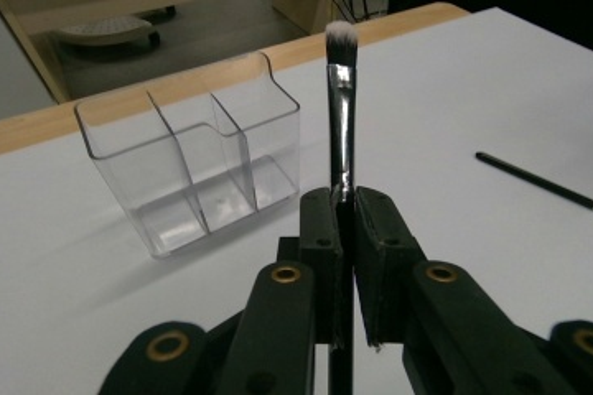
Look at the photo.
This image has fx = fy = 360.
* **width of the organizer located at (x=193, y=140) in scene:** 127 mm.
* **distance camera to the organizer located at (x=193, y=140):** 209 mm.
